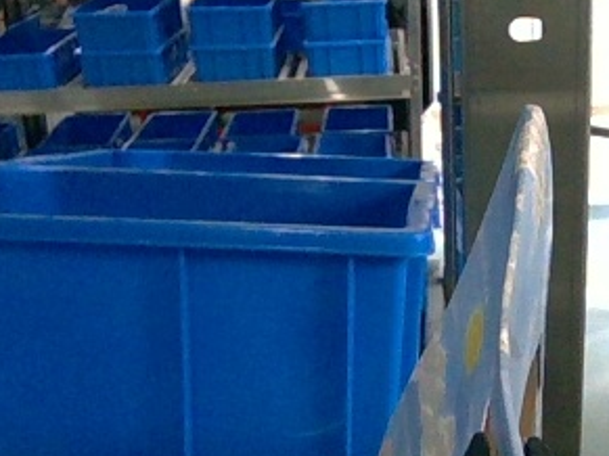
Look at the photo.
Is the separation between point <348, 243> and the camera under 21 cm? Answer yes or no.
no

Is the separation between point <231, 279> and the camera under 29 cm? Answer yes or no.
no

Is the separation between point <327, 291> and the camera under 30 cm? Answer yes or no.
no

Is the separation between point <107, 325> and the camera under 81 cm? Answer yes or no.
yes

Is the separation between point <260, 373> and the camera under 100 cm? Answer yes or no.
yes

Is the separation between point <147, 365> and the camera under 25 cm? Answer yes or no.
no

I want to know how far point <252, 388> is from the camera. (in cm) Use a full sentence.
Seen from the camera, point <252, 388> lies at a depth of 51.4 cm.

